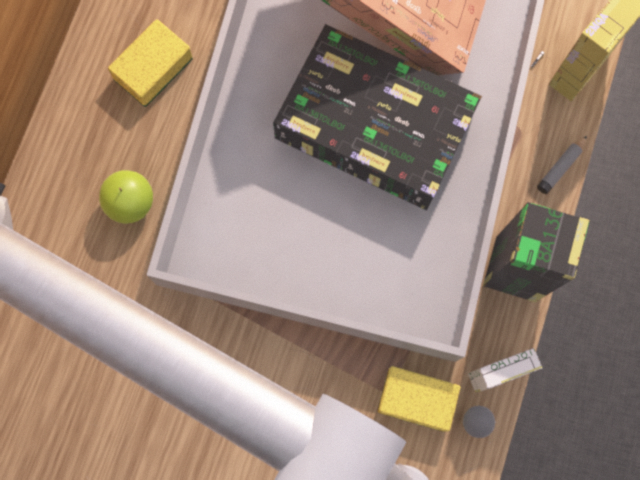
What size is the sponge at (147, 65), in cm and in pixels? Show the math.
Actual size ≈ 10.1 cm
Opposite edges: (124, 89), (177, 36)
Size in pixels = √((177 - 124)² + (89 - 36)²) = 75 px
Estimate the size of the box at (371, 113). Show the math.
Actual size ≈ 22.5 cm
Opposite edges: (296, 78), (454, 153)
Size in pixels = √((454 - 296)² + (153 - 78)²) = 175 px
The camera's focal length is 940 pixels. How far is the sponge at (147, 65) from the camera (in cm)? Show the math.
Distance = focal length × actual size / size in pixels = 940 × 10.1 / 75 = 126.6 cm
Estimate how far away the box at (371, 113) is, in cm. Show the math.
Distance = focal length × actual size / size in pixels = 940 × 22.5 / 175 = 120.9 cm
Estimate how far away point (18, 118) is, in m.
1.29
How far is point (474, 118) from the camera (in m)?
1.27
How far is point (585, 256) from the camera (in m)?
1.91
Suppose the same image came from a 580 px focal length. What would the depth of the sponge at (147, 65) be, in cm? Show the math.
Distance = focal length × actual size / size in pixels = 580 × 10.1 / 75 = 78.1 cm
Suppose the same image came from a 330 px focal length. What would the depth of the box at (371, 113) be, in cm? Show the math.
Distance = focal length × actual size / size in pixels = 330 × 22.5 / 175 = 42.4 cm
